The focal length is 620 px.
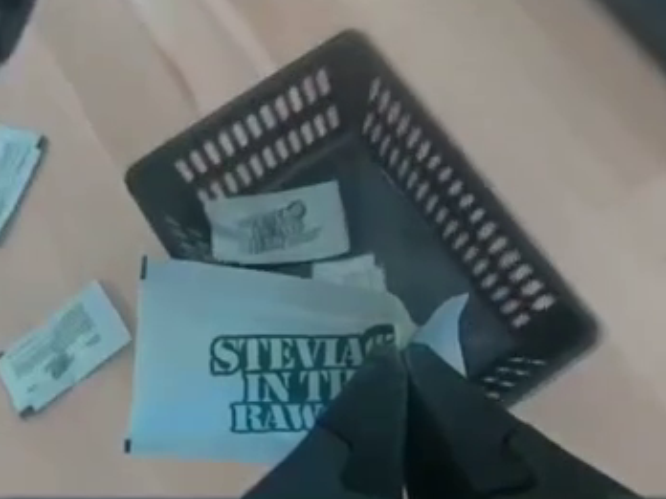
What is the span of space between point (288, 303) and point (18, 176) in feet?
0.84

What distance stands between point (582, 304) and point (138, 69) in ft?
0.79

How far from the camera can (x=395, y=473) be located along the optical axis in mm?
63

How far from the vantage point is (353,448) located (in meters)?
0.07

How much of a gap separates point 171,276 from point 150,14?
0.27 m

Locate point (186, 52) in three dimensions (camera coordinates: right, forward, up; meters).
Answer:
(-0.075, 0.324, 0.100)

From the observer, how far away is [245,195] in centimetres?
28.8

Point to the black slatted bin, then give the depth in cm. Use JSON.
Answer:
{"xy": [487, 257], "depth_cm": 25.1}

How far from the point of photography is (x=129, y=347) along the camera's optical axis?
0.28 m

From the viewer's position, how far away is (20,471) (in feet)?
0.88

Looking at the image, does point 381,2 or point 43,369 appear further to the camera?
point 381,2

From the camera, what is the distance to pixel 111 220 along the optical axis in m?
0.30

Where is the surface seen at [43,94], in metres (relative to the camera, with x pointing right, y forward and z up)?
(-0.149, 0.323, 0.079)

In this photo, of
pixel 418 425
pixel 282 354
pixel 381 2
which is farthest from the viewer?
pixel 381 2

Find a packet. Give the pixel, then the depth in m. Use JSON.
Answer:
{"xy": [255, 387], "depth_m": 0.102}

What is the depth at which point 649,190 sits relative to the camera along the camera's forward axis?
283mm

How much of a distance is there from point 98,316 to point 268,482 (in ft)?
0.80

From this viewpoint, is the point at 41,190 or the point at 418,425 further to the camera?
the point at 41,190

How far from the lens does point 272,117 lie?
0.26 metres
